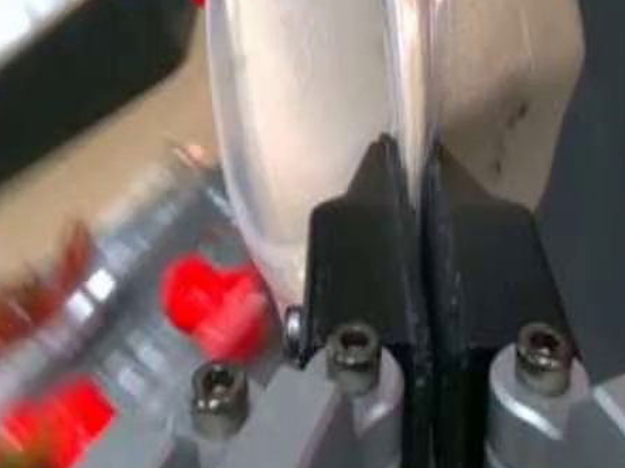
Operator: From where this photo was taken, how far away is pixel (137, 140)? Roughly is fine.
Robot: 51 centimeters
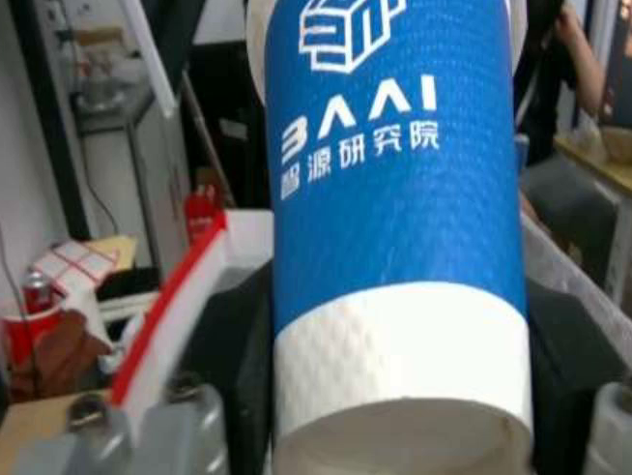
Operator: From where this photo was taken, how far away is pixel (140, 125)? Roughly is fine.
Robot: 173 centimeters
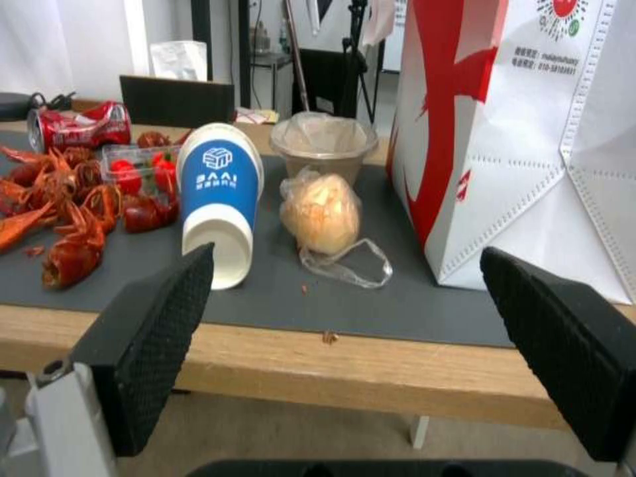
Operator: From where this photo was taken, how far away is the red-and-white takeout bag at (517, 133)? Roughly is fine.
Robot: 26 centimeters
